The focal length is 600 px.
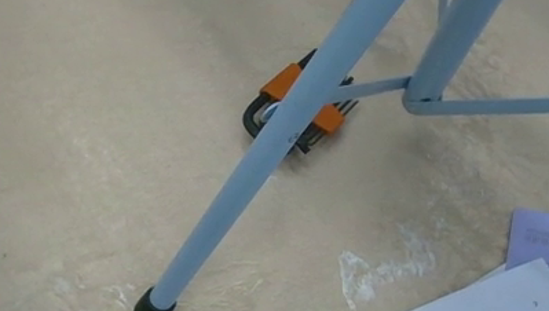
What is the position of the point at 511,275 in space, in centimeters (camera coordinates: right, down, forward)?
(13.3, 6.8, 34.0)

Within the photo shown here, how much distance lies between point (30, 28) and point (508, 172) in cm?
31.9

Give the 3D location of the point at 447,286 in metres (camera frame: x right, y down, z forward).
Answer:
(0.098, 0.075, 0.340)

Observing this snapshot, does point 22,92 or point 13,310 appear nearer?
point 13,310

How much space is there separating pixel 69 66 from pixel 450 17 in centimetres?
23.6

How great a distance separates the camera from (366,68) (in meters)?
0.395

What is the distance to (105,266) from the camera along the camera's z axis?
1.092 ft

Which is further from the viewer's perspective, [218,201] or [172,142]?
[172,142]

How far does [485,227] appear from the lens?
35.6cm

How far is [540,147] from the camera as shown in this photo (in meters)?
0.379

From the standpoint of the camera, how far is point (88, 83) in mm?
379

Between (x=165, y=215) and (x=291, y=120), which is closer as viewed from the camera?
(x=291, y=120)

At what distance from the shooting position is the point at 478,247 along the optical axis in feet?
1.152

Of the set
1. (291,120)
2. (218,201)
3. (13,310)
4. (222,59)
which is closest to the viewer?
(291,120)

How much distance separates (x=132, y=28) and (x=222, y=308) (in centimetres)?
19.4

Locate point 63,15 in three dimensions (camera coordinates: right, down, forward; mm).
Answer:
(-141, -93, 398)

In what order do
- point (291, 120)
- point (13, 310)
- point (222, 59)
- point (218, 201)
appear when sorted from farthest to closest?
point (222, 59) > point (13, 310) > point (218, 201) > point (291, 120)

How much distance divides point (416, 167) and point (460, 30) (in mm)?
110

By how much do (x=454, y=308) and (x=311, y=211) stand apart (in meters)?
0.097

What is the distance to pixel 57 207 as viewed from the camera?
34.5 cm

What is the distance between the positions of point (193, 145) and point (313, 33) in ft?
0.365

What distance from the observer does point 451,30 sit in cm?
28.2

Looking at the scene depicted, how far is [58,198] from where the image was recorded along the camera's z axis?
13.65 inches
